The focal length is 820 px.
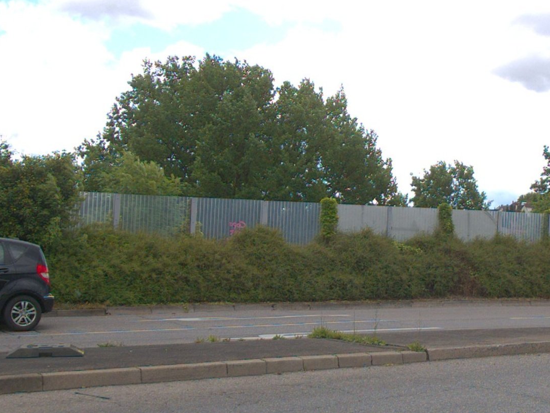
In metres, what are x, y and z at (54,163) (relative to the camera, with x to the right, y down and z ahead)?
(-4.98, -0.91, 19.26)

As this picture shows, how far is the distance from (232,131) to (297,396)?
3489 cm

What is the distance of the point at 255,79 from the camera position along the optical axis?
4594cm

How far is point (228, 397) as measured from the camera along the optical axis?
8.16m

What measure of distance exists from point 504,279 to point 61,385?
17.6 m

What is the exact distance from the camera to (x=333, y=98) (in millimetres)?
52804

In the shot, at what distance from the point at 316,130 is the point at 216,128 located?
6701 millimetres

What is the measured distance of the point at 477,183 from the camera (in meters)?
73.4

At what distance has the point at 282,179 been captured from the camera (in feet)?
138

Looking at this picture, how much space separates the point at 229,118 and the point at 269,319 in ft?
84.6

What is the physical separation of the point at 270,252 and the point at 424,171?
5062 centimetres

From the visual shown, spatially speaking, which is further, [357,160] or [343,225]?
[357,160]

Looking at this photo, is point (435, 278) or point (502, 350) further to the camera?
point (435, 278)

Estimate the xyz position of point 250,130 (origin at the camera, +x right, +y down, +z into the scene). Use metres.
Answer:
(-1.28, -3.82, 43.75)

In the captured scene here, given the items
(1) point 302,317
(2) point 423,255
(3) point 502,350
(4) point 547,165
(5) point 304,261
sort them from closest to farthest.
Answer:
(3) point 502,350 < (1) point 302,317 < (5) point 304,261 < (2) point 423,255 < (4) point 547,165

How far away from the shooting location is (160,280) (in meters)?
19.4

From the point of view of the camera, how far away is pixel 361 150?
43.4 m

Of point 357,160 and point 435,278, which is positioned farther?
point 357,160

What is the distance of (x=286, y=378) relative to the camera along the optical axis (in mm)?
9238

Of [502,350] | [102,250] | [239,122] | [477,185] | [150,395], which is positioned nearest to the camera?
[150,395]

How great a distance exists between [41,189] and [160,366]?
418 inches

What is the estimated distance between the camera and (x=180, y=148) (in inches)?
1900

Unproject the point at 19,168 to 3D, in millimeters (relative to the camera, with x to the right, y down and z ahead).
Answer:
(-5771, -813, 19268)
